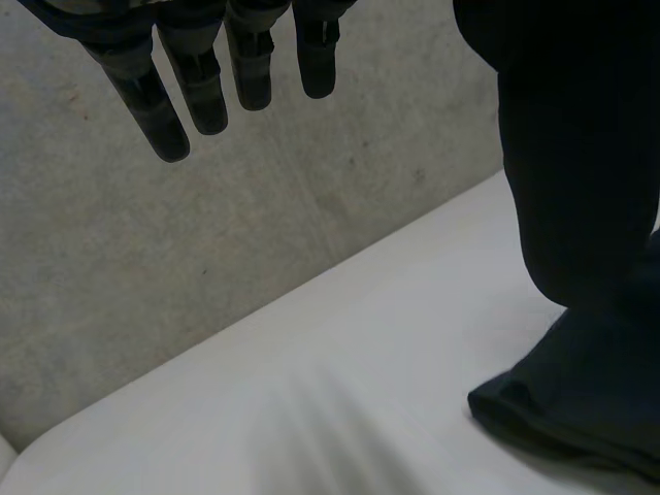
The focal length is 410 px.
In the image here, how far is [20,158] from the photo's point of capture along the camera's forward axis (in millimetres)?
547

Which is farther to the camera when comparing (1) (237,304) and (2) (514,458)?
(1) (237,304)

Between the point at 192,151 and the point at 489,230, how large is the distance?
457 millimetres

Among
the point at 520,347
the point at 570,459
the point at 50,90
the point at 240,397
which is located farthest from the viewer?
the point at 50,90

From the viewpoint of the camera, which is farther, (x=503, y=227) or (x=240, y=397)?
(x=503, y=227)

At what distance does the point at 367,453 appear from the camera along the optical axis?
0.998 feet

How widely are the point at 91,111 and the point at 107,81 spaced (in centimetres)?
4.8

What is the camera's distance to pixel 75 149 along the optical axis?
0.57 meters

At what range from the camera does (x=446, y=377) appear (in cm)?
34.0

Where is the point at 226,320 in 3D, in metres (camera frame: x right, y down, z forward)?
(-0.175, 0.116, 0.675)

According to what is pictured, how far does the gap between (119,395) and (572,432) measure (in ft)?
2.00

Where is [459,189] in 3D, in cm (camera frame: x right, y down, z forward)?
(25.1, -12.1, 79.1)

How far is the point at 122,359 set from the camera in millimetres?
630

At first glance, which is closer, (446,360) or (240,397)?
(446,360)

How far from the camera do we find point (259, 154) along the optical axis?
0.65m

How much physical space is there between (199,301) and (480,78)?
65.7 centimetres

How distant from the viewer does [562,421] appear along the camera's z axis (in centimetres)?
23.6

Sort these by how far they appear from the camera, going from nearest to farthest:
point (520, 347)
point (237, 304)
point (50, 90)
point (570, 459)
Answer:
point (570, 459) < point (520, 347) < point (50, 90) < point (237, 304)

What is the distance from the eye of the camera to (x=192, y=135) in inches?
24.24

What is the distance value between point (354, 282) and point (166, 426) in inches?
12.32

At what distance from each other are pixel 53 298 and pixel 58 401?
0.528 ft

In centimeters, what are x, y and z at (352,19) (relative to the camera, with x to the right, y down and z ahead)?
(3.5, -38.7, 67.1)

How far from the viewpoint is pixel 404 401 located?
0.34m
